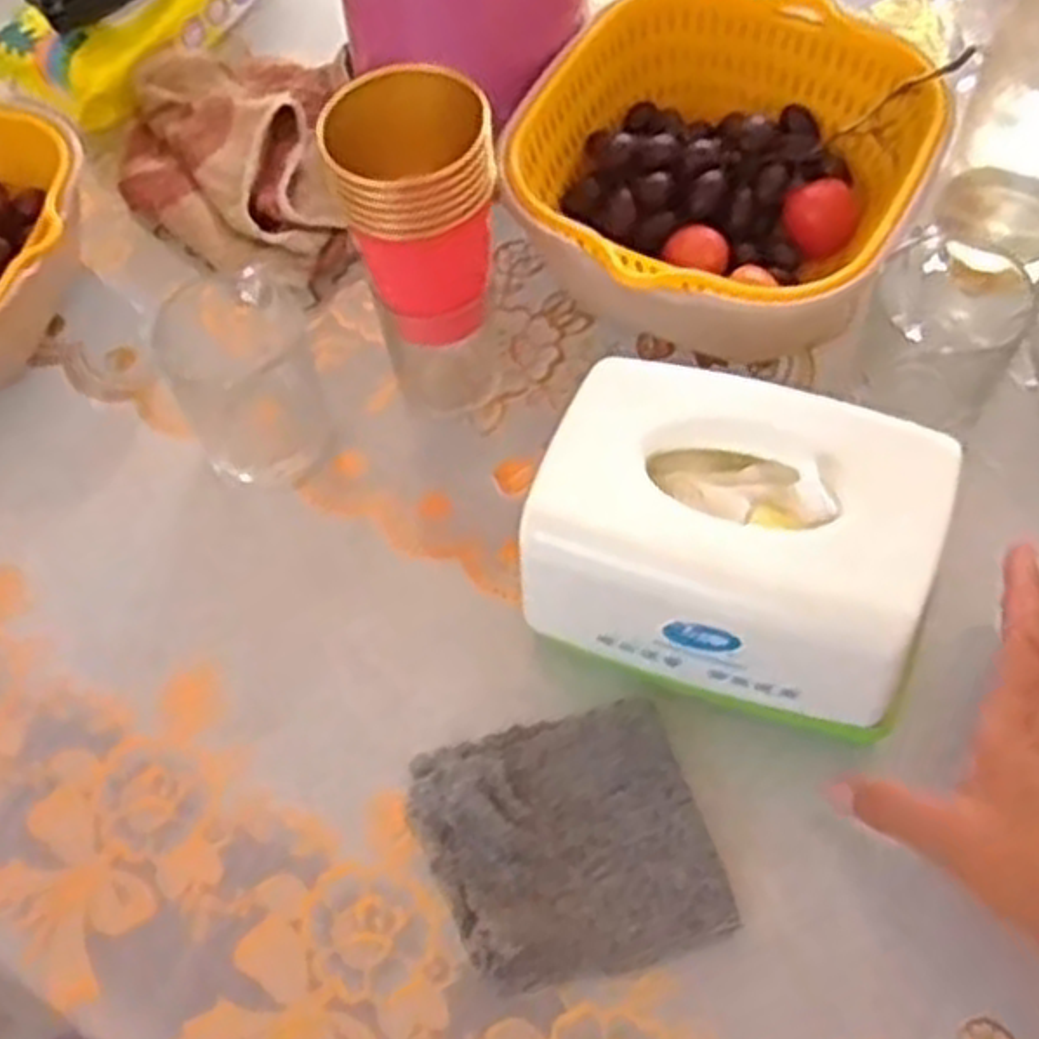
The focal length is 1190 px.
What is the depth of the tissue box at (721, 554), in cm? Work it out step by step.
Edges: (529, 485), (930, 599)
Physical size ≈ 18.6 cm
Apparent size = √((930 − 529)² + (599 − 485)²) = 417 px
Distance from the camera = focal length × physical size / apparent size = 1190 × 18.6 / 417 = 53.1 cm
